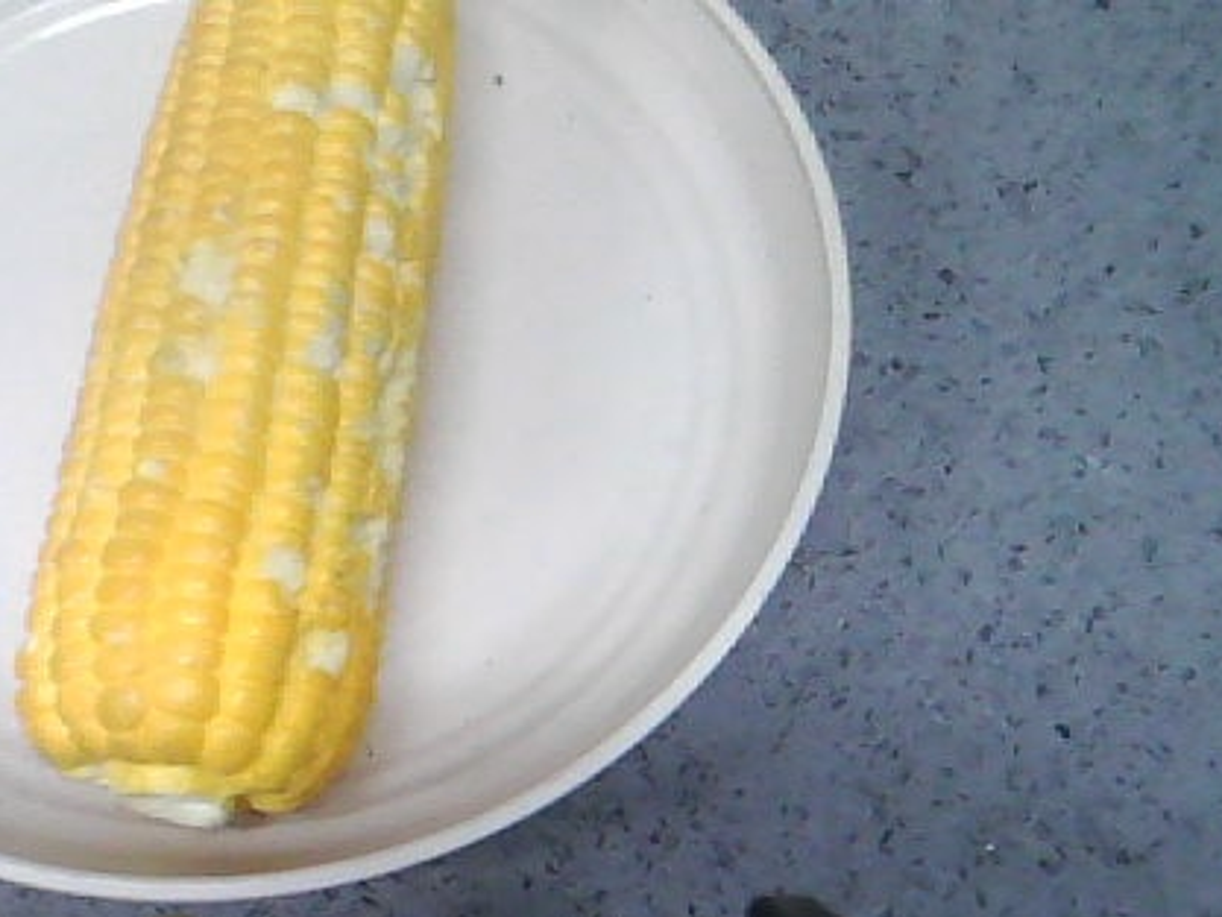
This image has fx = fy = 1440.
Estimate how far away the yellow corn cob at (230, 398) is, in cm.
19.5
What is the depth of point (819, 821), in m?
0.222
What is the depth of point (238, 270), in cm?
19.5
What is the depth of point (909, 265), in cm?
25.7
